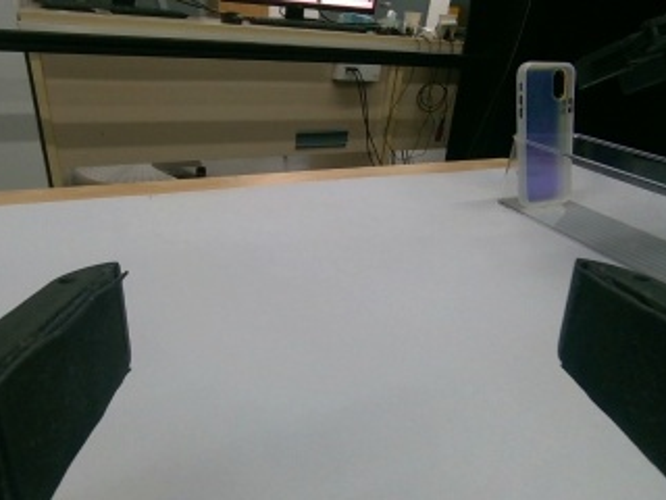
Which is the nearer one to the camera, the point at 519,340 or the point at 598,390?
the point at 598,390

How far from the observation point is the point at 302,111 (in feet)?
5.231

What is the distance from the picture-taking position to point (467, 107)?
155.4 cm

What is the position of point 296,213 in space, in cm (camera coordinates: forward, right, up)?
(42.4, -3.5, 3.4)

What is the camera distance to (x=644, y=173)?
0.459 meters

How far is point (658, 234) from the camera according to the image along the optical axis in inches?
16.76

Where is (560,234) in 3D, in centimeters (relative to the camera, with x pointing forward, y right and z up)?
(44.8, 21.6, 1.5)

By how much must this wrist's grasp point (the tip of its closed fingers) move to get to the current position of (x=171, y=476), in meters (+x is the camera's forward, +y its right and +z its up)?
(0.062, -0.065, -0.083)

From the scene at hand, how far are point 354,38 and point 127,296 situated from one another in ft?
4.698

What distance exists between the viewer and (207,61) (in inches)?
53.87

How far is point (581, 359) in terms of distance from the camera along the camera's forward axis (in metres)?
0.090

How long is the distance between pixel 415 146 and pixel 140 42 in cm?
118.9

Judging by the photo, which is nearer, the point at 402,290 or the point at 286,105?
the point at 402,290

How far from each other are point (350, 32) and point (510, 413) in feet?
5.225

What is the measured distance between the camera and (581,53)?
1.254 metres

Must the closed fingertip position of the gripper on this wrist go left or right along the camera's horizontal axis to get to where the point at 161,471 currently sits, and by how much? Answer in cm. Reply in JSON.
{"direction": "left", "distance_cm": 7.0}

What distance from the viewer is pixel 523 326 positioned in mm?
301

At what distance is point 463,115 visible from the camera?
157.1 centimetres

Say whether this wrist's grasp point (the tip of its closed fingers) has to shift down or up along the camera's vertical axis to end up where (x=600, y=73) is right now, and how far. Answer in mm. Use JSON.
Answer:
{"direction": "up", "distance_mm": 156}

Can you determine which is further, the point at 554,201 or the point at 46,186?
the point at 46,186

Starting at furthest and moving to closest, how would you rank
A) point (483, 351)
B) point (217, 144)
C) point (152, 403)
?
point (217, 144) → point (483, 351) → point (152, 403)

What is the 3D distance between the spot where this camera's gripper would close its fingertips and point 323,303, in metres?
0.186

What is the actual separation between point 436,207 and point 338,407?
0.993 feet

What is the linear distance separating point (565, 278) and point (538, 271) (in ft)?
0.066

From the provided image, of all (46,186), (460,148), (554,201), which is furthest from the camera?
(460,148)

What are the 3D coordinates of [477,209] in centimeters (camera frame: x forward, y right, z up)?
(48.6, 15.0, 4.3)

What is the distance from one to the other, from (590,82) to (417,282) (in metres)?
0.245
